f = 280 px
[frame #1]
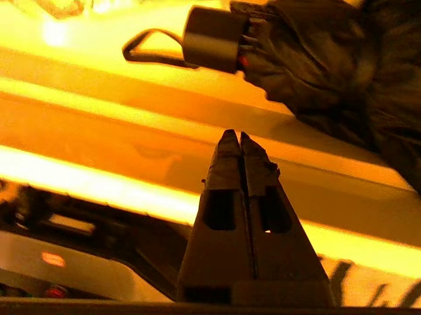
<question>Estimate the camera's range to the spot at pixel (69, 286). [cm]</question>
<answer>about 43.6 cm</answer>
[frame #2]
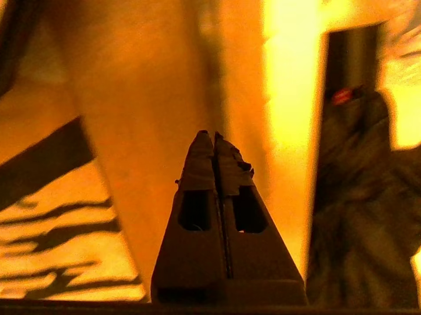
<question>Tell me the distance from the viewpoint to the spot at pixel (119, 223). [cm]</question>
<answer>about 63.1 cm</answer>
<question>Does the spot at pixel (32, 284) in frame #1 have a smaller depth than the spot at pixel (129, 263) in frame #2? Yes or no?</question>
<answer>yes</answer>
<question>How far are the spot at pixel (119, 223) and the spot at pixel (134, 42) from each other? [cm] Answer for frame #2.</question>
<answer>about 39.3 cm</answer>
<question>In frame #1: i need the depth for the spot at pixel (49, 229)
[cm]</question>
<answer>about 43.9 cm</answer>
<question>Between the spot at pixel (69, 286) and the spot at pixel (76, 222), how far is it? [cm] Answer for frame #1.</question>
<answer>about 9.8 cm</answer>
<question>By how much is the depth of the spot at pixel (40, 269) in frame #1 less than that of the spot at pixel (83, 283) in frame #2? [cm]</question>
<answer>22.9 cm</answer>
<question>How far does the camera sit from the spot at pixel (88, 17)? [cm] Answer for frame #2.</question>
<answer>about 45.4 cm</answer>
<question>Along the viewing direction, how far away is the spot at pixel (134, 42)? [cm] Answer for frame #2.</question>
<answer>about 48.2 cm</answer>
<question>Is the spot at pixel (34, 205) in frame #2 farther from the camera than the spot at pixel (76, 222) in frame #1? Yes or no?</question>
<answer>yes</answer>
